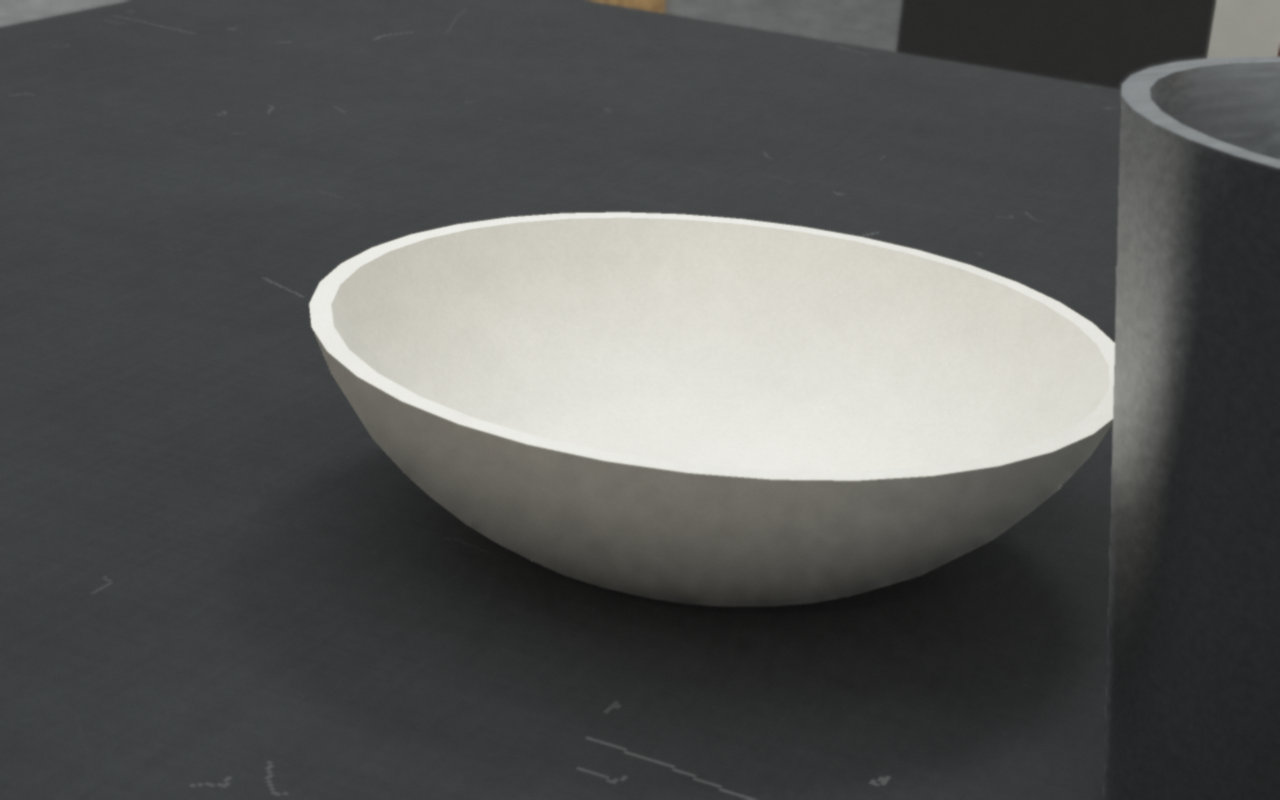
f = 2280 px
Q: Looking at this photo, what's the depth of the bowl near x=714, y=390 (centimetres)?
A: 36.7 cm
Q: Looking at this photo, what's the depth of pixel x=1263, y=712 (centimetres)?
A: 23.0 cm
Q: Looking at this photo, what's the depth of pixel x=551, y=151 (centimetres)?
A: 54.2 cm
Q: Looking at this photo, what's the depth of pixel x=88, y=587 (centimetres)?
A: 30.0 cm
Q: Looking at this photo, what's the depth of pixel x=666, y=277 (centimetres)?
A: 37.4 cm
Q: Looking at this photo, what's the depth of pixel x=664, y=638 (centimetres)?
A: 30.0 cm
Q: How far back from pixel x=1145, y=111 is pixel x=636, y=745 along the optical axis (centimetres)?
A: 4.3 cm
